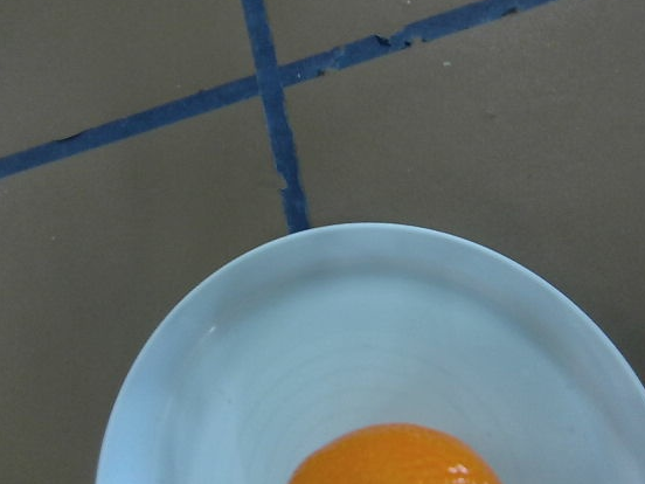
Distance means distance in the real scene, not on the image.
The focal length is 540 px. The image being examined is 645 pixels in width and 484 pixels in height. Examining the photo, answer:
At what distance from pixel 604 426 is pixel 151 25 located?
24.3 cm

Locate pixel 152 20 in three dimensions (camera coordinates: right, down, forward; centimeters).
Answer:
(-7.8, -10.1, 24.9)

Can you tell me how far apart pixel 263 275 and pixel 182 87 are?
98mm

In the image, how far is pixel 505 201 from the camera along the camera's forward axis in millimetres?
196

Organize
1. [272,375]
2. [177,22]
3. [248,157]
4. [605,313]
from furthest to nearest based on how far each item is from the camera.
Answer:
[177,22], [248,157], [272,375], [605,313]

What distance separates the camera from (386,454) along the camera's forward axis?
0.551ft

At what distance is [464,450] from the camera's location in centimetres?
17.7

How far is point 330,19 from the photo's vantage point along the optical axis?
22.6cm

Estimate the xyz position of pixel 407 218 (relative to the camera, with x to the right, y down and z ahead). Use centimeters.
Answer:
(3.2, -0.9, 20.4)

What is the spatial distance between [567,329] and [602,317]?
20 mm

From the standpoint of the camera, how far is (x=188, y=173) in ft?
0.757

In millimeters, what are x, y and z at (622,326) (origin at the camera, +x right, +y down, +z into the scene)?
(100, 28, 179)

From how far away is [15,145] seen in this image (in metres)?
0.256

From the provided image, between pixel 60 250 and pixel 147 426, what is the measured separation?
0.295ft

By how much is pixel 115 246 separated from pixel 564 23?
20.1 cm

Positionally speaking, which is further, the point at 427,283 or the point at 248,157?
the point at 248,157

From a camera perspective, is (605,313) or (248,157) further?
(248,157)

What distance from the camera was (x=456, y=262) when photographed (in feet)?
0.603

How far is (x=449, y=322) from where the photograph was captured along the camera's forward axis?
19.0cm

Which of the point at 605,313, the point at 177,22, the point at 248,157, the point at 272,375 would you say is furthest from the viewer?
the point at 177,22

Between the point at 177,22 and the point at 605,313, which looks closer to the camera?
the point at 605,313

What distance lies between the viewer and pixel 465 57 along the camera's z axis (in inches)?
8.22

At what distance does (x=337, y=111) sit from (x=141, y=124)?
0.089 meters
